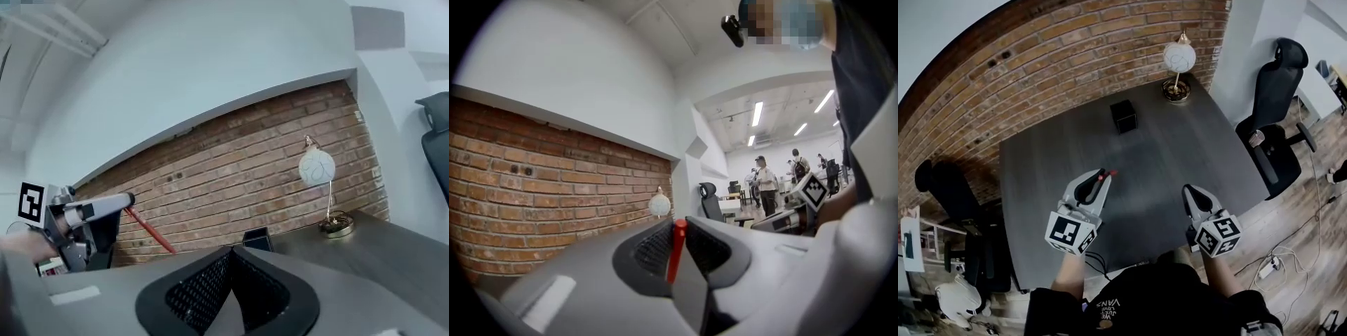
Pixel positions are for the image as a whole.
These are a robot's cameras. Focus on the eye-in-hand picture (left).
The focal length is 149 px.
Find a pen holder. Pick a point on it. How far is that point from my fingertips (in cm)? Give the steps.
Where the fingertips would meet: at (226, 244), depth ≈ 10.7 cm
Pen holder: at (257, 239), depth ≈ 45.9 cm
Ahead = object depth − fingertip depth = 45.9 − 10.7 = 35.2 cm
Right of the fingertips ≈ 7.7 cm
Down from the fingertips ≈ 16.0 cm
Straight-line distance = √(ahead² + right² + down²) = √(35.2² + 7.7² + 16.0²) = 39.4 cm
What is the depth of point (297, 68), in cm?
57.5
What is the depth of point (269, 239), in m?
0.457
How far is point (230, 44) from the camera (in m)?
0.645
